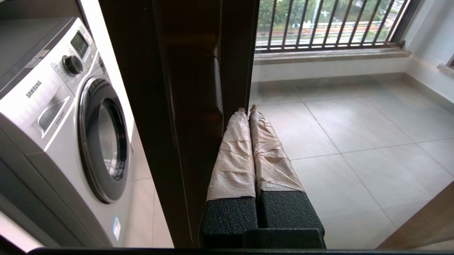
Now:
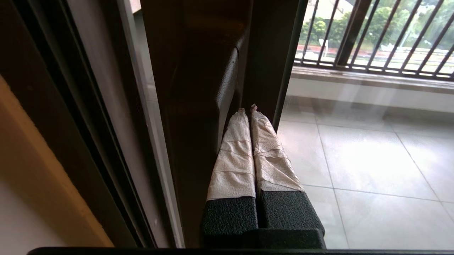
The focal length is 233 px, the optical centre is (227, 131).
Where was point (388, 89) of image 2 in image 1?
[291, 64]
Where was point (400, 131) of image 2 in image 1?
[306, 100]
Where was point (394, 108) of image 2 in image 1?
[300, 81]
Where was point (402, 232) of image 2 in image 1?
[314, 188]
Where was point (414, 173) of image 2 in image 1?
[320, 134]
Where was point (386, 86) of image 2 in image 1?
[288, 62]
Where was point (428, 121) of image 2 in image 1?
[327, 87]
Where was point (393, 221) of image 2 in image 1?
[307, 180]
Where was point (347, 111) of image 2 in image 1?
[261, 90]
